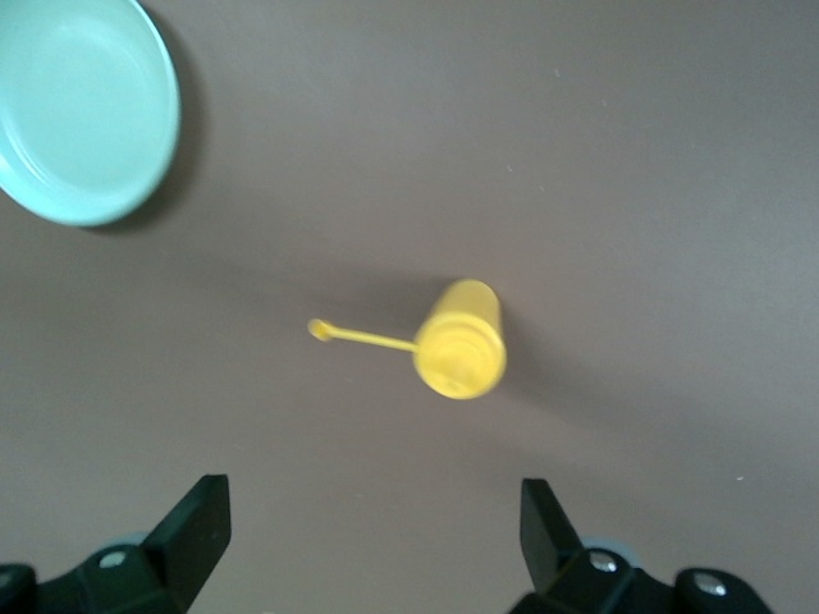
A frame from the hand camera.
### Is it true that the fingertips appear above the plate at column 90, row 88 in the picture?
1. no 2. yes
1

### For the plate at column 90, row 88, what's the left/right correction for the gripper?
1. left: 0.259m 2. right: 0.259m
1

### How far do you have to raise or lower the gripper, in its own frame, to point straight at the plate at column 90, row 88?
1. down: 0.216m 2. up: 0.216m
2

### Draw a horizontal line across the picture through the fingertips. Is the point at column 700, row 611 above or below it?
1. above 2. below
2

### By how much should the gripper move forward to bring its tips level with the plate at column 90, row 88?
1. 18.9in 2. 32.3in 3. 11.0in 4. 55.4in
3

